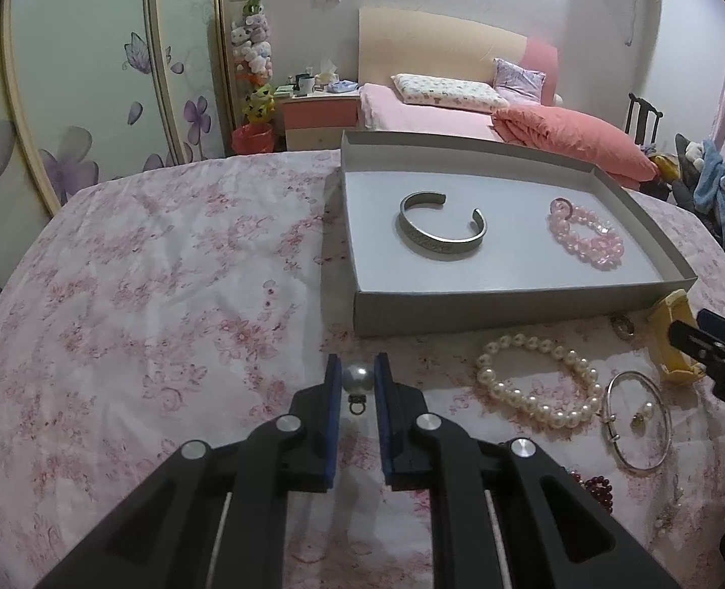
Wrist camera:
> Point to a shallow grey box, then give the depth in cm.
column 510, row 307, 15 cm
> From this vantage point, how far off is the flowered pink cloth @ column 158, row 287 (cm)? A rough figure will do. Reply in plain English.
18 cm.
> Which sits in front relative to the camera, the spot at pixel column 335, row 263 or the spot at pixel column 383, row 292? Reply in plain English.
It's the spot at pixel column 383, row 292.
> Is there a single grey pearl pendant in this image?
Yes.
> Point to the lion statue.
I can't see the lion statue here.
